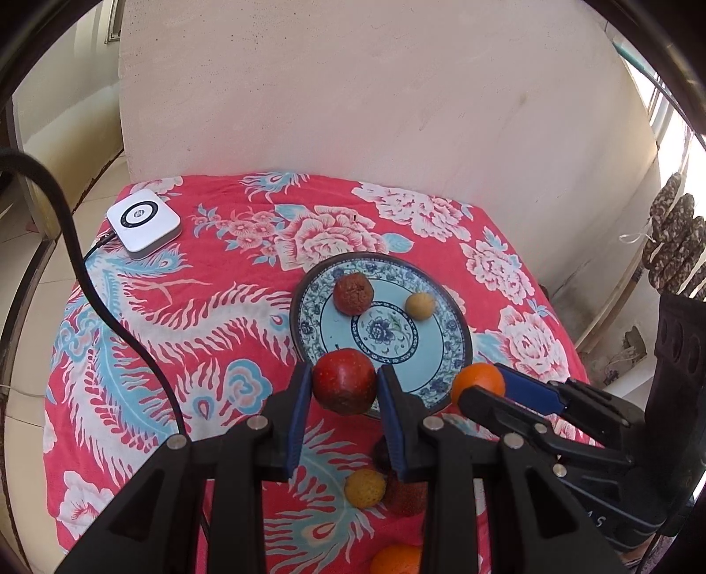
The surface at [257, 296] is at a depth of 0.197 metres.
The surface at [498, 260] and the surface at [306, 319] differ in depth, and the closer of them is the surface at [306, 319].
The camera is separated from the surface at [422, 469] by 0.064 metres.
